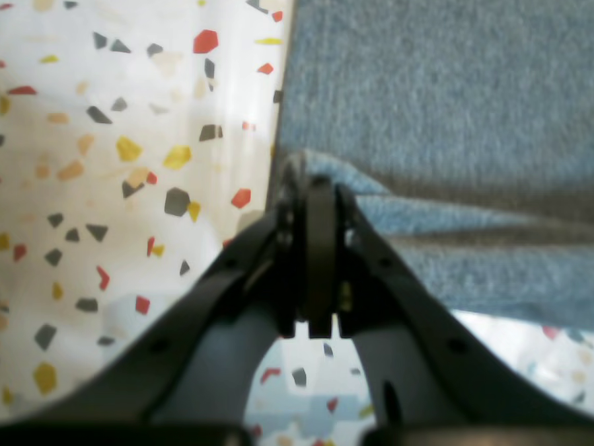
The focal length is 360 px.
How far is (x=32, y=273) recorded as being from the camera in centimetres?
18.4

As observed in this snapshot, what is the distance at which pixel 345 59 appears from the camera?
0.611 ft

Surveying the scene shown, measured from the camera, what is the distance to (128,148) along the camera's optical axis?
0.608ft

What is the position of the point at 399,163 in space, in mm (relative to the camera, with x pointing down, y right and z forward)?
(-31, 54, 187)

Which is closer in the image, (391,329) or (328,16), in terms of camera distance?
(391,329)

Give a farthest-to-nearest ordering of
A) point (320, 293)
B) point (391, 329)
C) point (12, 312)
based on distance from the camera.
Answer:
1. point (12, 312)
2. point (320, 293)
3. point (391, 329)

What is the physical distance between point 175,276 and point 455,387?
15.8cm

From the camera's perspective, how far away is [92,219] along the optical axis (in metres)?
0.18

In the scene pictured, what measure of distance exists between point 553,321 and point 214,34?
0.23 meters

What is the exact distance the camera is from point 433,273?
0.16 meters

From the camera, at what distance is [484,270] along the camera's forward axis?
6.48 inches

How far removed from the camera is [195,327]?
0.07m

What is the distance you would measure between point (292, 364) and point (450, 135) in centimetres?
14.6

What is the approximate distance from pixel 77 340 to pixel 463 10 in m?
0.26

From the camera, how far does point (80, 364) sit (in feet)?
0.60

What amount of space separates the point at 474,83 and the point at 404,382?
0.574 feet

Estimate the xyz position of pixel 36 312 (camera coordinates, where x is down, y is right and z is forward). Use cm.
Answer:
(4.5, -13.1, 18.4)

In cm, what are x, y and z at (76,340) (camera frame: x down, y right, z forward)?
(5.9, -11.1, 18.5)

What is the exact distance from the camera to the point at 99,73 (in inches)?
7.29

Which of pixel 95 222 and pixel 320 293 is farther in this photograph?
pixel 95 222

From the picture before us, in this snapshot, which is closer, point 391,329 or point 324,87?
point 391,329

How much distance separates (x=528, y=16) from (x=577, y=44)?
0.104 ft

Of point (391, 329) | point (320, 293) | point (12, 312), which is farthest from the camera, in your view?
point (12, 312)
